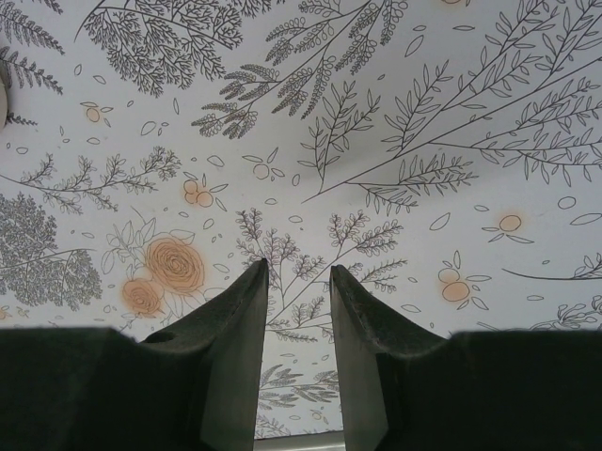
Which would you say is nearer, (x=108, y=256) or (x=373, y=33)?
(x=373, y=33)

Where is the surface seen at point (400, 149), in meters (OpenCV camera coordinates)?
(0.042, -0.032, 0.161)

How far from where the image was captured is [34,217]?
0.761 feet

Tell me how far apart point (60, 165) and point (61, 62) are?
58 mm

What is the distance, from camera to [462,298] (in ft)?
0.604

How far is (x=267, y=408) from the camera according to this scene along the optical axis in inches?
10.06

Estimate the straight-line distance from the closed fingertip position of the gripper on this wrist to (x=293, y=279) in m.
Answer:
0.056

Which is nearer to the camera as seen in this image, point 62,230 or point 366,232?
point 366,232

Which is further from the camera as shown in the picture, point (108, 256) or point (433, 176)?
point (108, 256)

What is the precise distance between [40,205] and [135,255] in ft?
0.221

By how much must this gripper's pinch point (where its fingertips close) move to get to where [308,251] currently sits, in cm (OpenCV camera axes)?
(0.5, -0.5, 4.5)

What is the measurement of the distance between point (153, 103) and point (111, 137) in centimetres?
3.4

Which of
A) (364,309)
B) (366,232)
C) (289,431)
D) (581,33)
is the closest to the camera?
(364,309)

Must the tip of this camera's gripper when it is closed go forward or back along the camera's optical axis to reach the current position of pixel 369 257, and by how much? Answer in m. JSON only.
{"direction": "forward", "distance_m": 0.038}

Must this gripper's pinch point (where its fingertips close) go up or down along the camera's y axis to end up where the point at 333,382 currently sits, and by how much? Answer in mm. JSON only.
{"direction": "down", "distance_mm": 80}

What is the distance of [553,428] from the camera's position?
0.099 ft

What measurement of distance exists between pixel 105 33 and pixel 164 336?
160 millimetres

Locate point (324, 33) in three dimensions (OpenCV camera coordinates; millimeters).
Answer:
(9, -77, 149)

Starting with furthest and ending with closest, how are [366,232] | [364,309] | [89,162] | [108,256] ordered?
[108,256]
[89,162]
[366,232]
[364,309]

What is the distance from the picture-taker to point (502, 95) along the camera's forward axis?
143 millimetres

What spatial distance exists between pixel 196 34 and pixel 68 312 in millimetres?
217

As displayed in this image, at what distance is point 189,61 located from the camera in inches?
6.56

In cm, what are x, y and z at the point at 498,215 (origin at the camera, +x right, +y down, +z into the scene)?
(8.6, -0.4, 16.3)

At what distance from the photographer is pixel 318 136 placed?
167 millimetres

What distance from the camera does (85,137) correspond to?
198 mm

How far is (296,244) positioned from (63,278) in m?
0.172

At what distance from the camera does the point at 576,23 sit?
128mm
